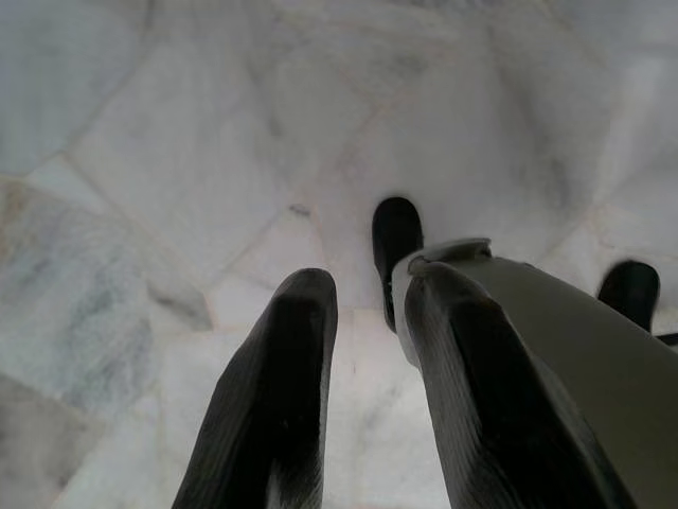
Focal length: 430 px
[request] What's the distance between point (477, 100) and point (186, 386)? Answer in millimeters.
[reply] 625
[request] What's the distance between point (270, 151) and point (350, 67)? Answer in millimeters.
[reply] 167
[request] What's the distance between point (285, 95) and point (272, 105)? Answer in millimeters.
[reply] 23
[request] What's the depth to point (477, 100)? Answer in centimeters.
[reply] 61.3
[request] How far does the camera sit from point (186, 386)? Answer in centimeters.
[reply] 69.4
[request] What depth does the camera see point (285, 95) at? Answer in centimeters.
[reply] 63.3
